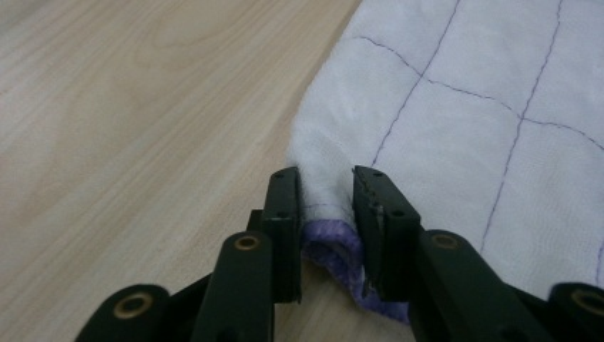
the spot at [107, 205] vs the spot at [137, 24] nearer	the spot at [107, 205]
more distant of the spot at [131, 36] / the spot at [43, 160]	the spot at [131, 36]
depth at the spot at [305, 19]	6 in
the spot at [81, 297] depth (from camera)	4 in
the spot at [64, 66] depth value	5 in
Distance (the spot at [64, 66], the spot at [43, 160])	2 in
